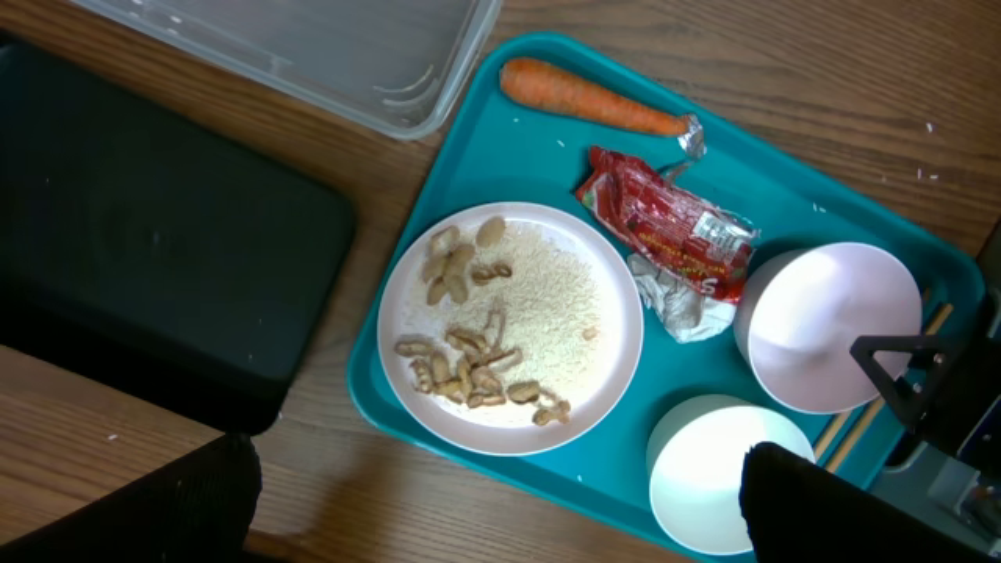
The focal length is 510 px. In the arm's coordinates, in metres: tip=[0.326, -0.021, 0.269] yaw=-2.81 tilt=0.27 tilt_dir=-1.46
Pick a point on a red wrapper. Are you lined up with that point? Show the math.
Red wrapper: at (690, 236)
Spot straight below the gripper: (477, 256)
Gap right in the image ≈ 0.147 m
Gap up in the image ≈ 0.017 m
Image right, in the arm's axes = (cos(yaw), sin(yaw)) = (cos(-2.81), sin(-2.81)) = (-0.946, -0.326)
Image up, in the arm's axes = (-sin(yaw), cos(yaw)) = (0.326, -0.946)
Move = gap right × image right + gap up × image up = 0.147 × (-0.946, -0.326) + 0.017 × (0.326, -0.946) = (-0.134, -0.064) m
Target = tip + move = (0.326, -0.021) + (-0.134, -0.064) = (0.192, -0.085) m
Distance to move = √((-0.134)² + (-0.064)²) = 0.148 m
Lined up (within 0.02 m)? 0.148 ≥ 0.02, so no
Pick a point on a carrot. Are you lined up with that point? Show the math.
Carrot: at (548, 88)
Spot straight below the gripper: (477, 256)
Gap right in the image ≈ 0.043 m
Gap up in the image ≈ 0.110 m
Image right, in the arm's axes = (cos(yaw), sin(yaw)) = (cos(-2.81), sin(-2.81)) = (-0.946, -0.326)
Image up, in the arm's axes = (-sin(yaw), cos(yaw)) = (0.326, -0.946)
Move = gap right × image right + gap up × image up = 0.043 × (-0.946, -0.326) + 0.110 × (0.326, -0.946) = (-0.005, -0.118) m
Target = tip + move = (0.326, -0.021) + (-0.005, -0.118) = (0.321, -0.139) m
Distance to move = √((-0.005)² + (-0.118)²) = 0.118 m
Lined up (within 0.02 m)? 0.118 ≥ 0.02, so no
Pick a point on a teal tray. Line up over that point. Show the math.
Teal tray: at (512, 158)
Spot straight below the gripper: (477, 256)
Gap right in the image ≈ 0.023 m
Gap up in the image ≈ 0.068 m
Image right, in the arm's axes = (cos(yaw), sin(yaw)) = (cos(-2.81), sin(-2.81)) = (-0.946, -0.326)
Image up, in the arm's axes = (-sin(yaw), cos(yaw)) = (0.326, -0.946)
Move = gap right × image right + gap up × image up = 0.023 × (-0.946, -0.326) + 0.068 × (0.326, -0.946) = (0.000, -0.072) m
Target = tip + move = (0.326, -0.021) + (0.000, -0.072) = (0.326, -0.093) m
Distance to move = √(0.000² + (-0.072)²) = 0.072 m
Lined up to begin with (within 0.02 m)? 0.072 ≥ 0.02, so no
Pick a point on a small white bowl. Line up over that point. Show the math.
Small white bowl: at (704, 438)
Spot straight below the gripper: (477, 256)
Gap right in the image ≈ 0.173 m
Gap up in the image ≈ -0.137 m
Image right, in the arm's axes = (cos(yaw), sin(yaw)) = (cos(-2.81), sin(-2.81)) = (-0.946, -0.326)
Image up, in the arm's axes = (-sin(yaw), cos(yaw)) = (0.326, -0.946)
Move = gap right × image right + gap up × image up = 0.173 × (-0.946, -0.326) + (-0.137) × (0.326, -0.946) = (-0.208, 0.073) m
Target = tip + move = (0.326, -0.021) + (-0.208, 0.073) = (0.118, 0.052) m
Distance to move = √((-0.208)² + 0.073²) = 0.220 m
Lined up to begin with (within 0.02 m)? 0.220 ≥ 0.02, so no
